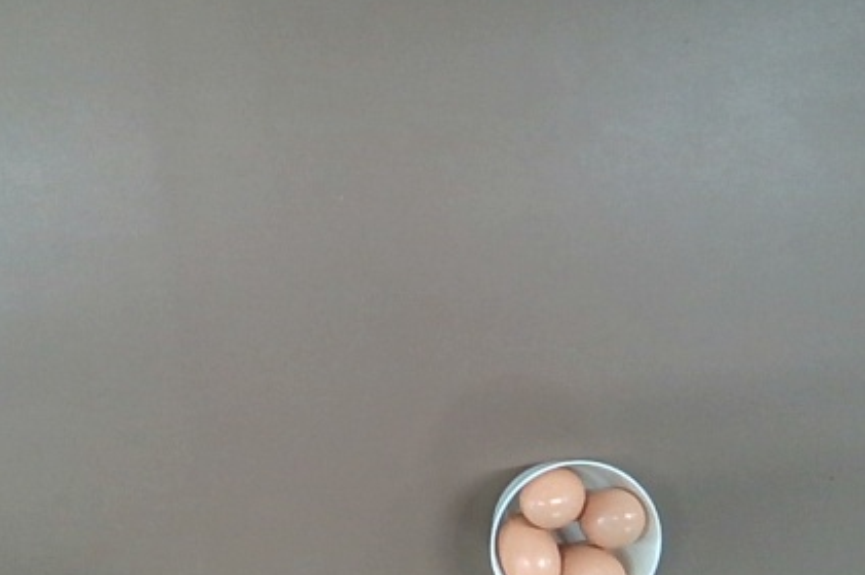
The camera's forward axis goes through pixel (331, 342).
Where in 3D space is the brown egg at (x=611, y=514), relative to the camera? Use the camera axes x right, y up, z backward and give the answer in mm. (191, -118, -542)
